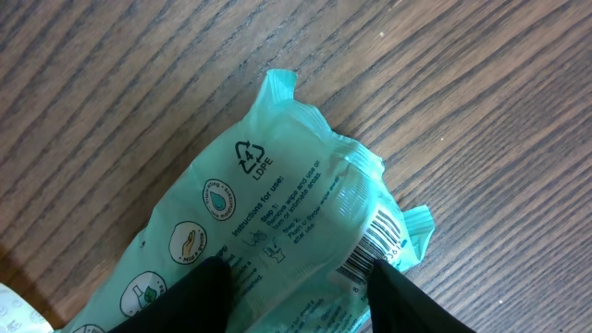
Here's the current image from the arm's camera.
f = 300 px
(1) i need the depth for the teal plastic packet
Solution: 8.4 cm
